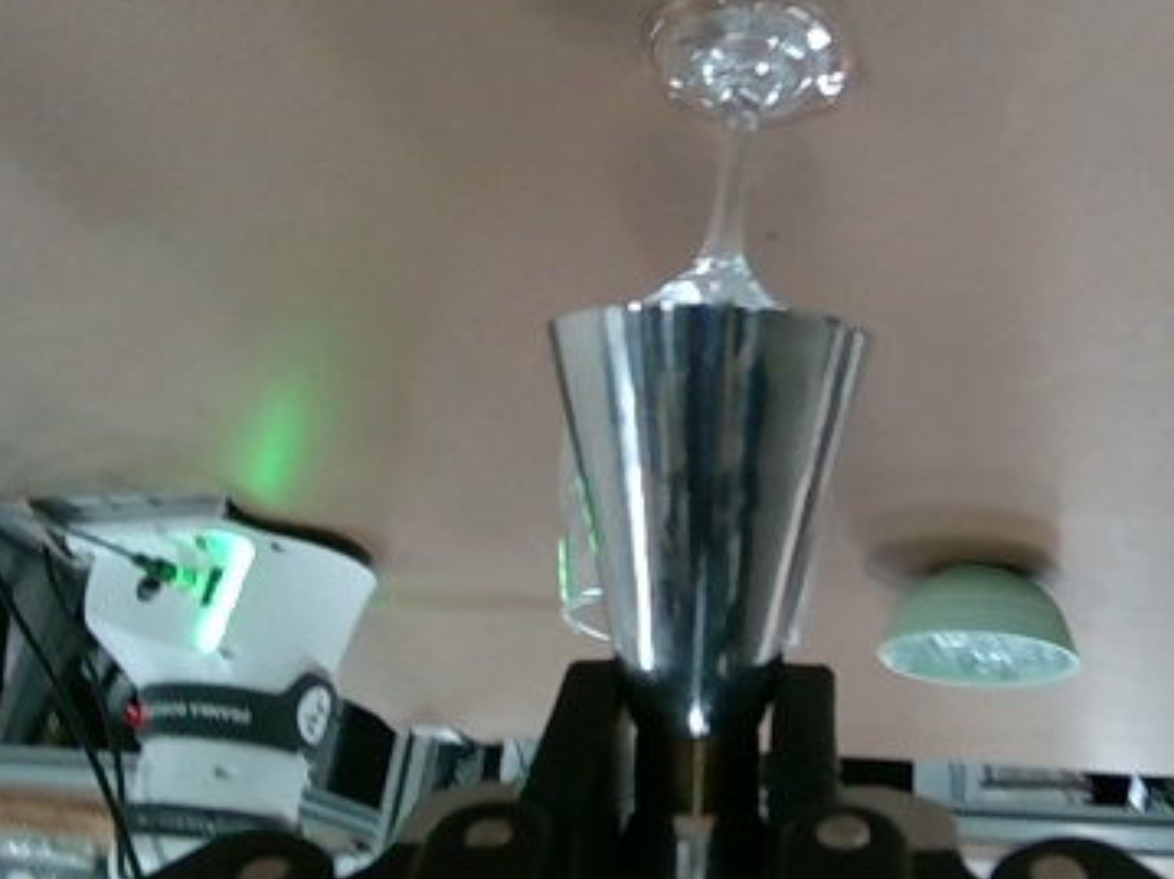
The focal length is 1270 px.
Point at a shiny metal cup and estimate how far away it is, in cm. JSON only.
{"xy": [704, 406], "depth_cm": 14.5}
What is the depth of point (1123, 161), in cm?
46.5
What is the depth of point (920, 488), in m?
0.750
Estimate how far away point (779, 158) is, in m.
0.478
